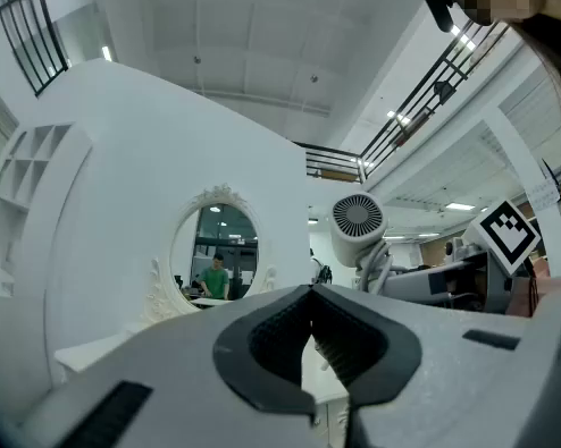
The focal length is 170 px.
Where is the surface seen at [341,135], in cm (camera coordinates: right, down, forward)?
(186.4, -277.8, 469.7)

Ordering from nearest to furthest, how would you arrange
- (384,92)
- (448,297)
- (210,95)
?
1. (448,297)
2. (384,92)
3. (210,95)

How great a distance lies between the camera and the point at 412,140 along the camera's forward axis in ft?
6.04

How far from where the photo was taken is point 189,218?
896mm

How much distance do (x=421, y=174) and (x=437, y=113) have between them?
3.107 feet

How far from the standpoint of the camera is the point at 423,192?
272.5 centimetres

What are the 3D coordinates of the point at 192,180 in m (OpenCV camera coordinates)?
(-0.526, -0.243, 0.960)

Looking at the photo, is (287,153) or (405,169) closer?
(287,153)

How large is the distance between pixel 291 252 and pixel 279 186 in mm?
416

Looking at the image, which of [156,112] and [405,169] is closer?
[156,112]

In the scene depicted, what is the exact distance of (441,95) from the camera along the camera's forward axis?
1.56 m

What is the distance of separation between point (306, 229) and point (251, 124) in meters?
0.92

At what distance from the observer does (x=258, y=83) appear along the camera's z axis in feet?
12.60

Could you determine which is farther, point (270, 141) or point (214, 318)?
point (270, 141)

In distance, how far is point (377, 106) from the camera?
377.4 cm

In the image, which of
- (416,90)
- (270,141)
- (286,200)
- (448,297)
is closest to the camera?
(448,297)

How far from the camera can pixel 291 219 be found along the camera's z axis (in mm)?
1013

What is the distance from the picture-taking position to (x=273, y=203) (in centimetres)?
101.8

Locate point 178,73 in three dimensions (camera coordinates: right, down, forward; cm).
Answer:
(-296.1, -394.7, 336.3)

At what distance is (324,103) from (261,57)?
7.201 feet

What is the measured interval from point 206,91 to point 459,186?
22.909ft

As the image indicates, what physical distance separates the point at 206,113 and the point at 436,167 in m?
2.98

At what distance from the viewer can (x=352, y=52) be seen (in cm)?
264.9
